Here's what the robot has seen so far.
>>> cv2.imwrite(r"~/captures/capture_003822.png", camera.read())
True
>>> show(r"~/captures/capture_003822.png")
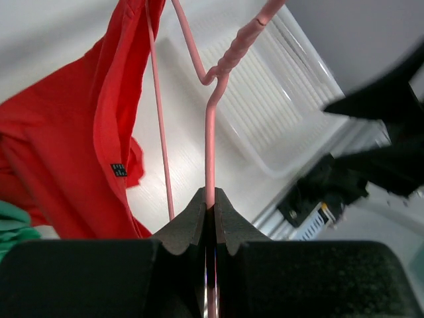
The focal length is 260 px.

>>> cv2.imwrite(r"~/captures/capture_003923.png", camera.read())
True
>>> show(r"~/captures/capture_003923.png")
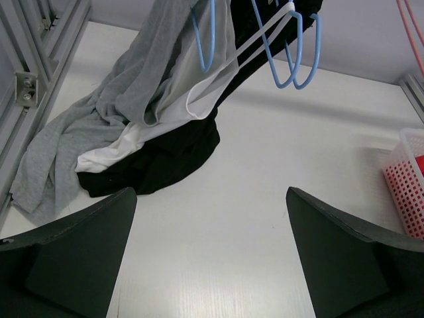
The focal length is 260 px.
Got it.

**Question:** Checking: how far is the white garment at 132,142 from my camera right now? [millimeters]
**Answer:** 439

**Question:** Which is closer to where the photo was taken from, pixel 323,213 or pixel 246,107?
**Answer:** pixel 323,213

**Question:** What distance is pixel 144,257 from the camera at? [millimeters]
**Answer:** 394

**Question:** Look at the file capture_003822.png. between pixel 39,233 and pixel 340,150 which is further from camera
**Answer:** pixel 340,150

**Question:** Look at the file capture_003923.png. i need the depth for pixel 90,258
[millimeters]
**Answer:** 96

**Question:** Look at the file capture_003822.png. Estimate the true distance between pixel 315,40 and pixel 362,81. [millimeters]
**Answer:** 165

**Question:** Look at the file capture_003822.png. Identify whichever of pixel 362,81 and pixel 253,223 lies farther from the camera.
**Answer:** pixel 362,81

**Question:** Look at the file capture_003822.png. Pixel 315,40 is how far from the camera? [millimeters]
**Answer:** 697

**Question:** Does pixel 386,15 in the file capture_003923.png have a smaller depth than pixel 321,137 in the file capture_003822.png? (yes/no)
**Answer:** no

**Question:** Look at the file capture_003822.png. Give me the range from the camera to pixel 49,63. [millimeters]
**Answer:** 463

